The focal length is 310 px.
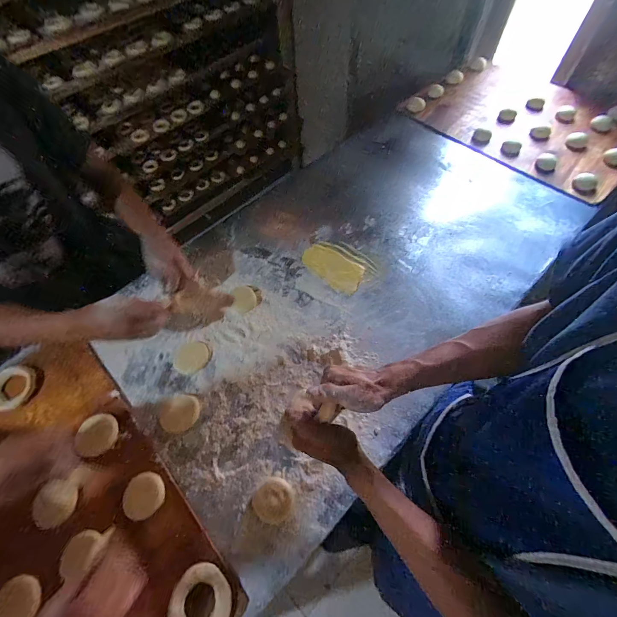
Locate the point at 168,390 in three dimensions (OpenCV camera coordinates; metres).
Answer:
(-0.259, 0.152, 0.582)

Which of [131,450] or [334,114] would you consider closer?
[131,450]

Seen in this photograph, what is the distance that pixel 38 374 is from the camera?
60.6cm

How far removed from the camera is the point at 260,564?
17.39 inches

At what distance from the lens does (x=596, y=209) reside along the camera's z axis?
2.469 feet

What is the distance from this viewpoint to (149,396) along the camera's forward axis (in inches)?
22.78

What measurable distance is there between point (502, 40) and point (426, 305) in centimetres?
103.1

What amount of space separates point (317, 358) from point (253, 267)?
261 mm

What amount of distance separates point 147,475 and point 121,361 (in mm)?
226

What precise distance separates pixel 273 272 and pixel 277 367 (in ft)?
0.712

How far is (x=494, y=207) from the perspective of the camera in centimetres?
77.9

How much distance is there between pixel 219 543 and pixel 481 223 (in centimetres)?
81.0

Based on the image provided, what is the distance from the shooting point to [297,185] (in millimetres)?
768

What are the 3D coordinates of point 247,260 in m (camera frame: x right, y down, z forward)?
(-0.140, -0.111, 0.718)

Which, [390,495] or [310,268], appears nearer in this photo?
[390,495]

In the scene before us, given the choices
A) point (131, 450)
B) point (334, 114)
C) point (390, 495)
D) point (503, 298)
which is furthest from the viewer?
point (334, 114)

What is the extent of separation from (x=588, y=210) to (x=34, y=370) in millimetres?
1271

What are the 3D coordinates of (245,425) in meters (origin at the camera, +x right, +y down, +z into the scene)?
(-0.109, 0.203, 0.546)

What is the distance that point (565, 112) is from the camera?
3.028 feet

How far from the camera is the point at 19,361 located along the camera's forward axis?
0.609m

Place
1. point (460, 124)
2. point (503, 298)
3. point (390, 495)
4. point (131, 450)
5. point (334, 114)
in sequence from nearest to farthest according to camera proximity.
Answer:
point (390, 495), point (131, 450), point (503, 298), point (334, 114), point (460, 124)

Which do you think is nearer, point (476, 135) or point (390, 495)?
point (390, 495)

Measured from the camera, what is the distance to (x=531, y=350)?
41.0 centimetres
